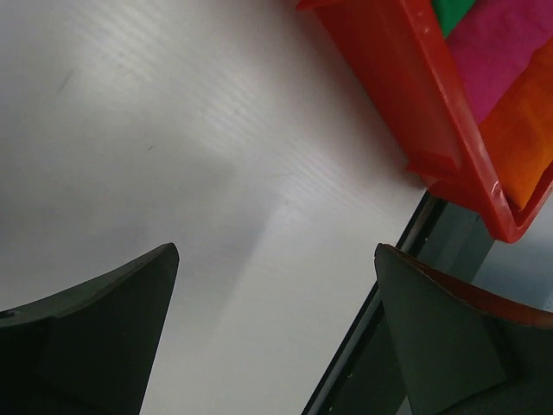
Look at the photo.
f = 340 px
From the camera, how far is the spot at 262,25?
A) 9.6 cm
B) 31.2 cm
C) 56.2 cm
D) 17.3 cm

D)

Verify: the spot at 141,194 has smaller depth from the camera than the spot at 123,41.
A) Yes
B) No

B)

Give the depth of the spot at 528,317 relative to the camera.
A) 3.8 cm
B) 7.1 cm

B)

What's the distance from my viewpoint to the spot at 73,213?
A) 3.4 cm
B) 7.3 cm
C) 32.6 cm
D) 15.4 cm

D)

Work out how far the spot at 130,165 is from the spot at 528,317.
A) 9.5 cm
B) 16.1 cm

B)

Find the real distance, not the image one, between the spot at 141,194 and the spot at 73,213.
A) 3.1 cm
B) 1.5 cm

A)

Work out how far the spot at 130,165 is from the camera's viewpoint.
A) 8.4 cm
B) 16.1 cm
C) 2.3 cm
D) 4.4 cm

B)

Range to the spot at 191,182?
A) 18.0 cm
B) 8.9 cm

A)

